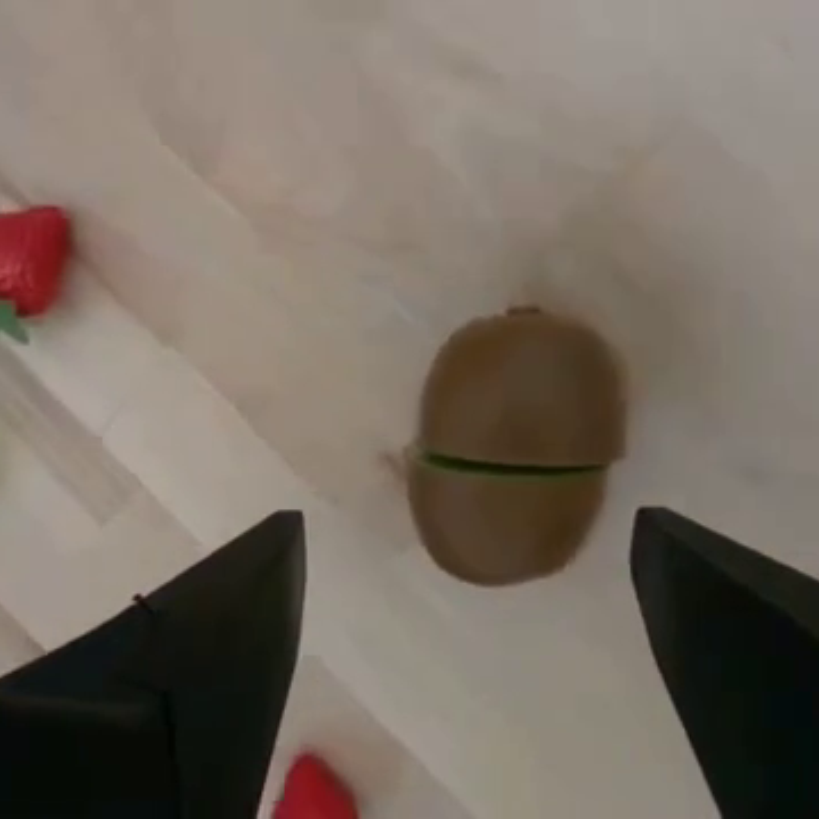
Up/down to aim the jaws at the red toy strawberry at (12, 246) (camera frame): up
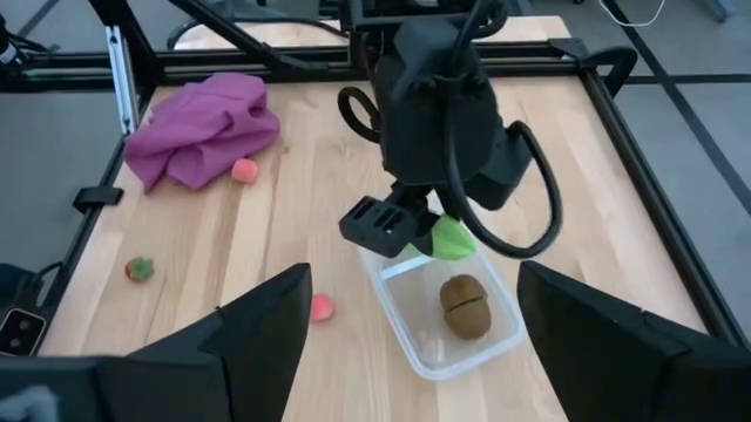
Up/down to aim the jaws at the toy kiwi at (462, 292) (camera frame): down
